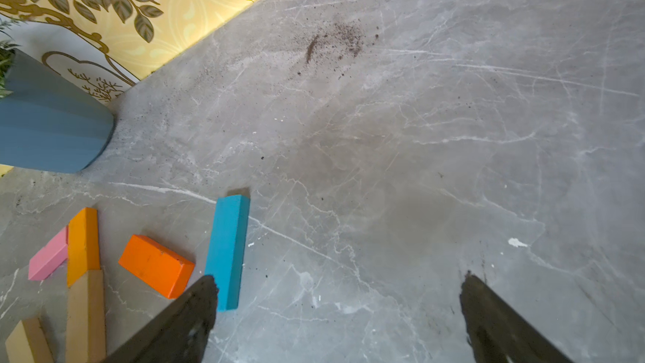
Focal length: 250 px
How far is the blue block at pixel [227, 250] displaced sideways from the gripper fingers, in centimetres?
Left by 9.5 centimetres
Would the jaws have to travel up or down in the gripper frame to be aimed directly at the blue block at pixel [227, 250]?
Down
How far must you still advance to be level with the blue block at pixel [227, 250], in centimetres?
9.7 centimetres
